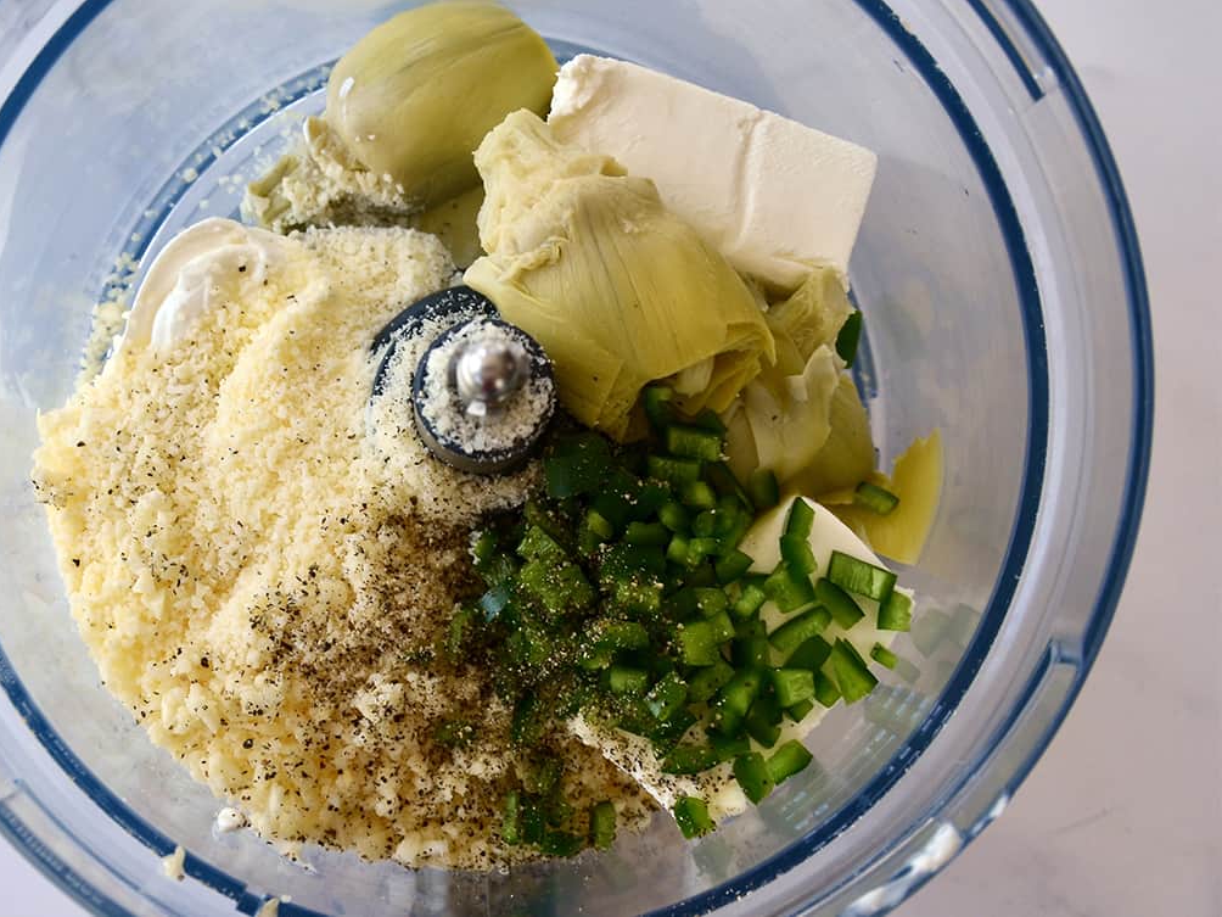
So how long's the white cream cheese located at (x=723, y=166)? Report lengths in centimetres. -> I'd guess 6.0 cm.
Tell me how long the artichoke heart located at (x=606, y=277) is, end to end. Report lengths in centimetres. -> Roughly 6.0 cm.
